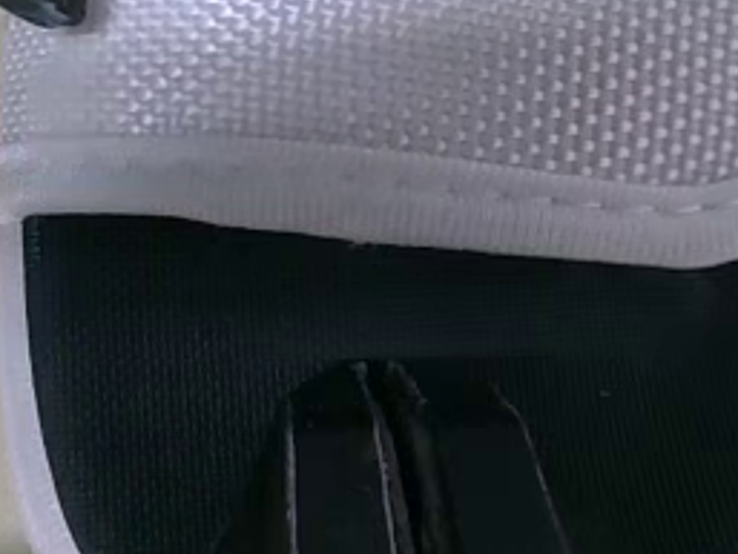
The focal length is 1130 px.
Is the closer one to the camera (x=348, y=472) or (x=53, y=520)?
(x=348, y=472)

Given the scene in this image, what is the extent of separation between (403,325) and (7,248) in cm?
3.7

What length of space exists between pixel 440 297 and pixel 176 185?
2.5 centimetres

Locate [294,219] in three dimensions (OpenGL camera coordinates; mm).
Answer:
(-6, 5, -94)

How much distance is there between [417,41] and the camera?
91 millimetres

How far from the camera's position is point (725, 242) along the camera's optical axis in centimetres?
9.5

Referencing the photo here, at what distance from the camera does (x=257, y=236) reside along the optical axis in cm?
9.8

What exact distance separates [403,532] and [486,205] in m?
0.032

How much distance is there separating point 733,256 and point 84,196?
0.055 m

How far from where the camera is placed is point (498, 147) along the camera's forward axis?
9.1 cm

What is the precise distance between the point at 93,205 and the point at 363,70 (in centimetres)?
2.6

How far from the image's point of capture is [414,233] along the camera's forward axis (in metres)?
0.094

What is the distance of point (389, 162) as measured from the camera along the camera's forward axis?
3.60 inches

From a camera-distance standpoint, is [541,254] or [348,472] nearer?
[348,472]

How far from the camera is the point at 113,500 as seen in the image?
0.325 ft

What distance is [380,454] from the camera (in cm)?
7.6

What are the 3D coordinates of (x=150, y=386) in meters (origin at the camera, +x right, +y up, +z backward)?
(-0.020, -0.010, -0.099)

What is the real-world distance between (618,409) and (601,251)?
0.049 ft

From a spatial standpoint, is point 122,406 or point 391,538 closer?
point 391,538

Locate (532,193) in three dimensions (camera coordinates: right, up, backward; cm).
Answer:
(1.3, 0.7, -9.2)

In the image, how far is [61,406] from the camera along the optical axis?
0.100 metres
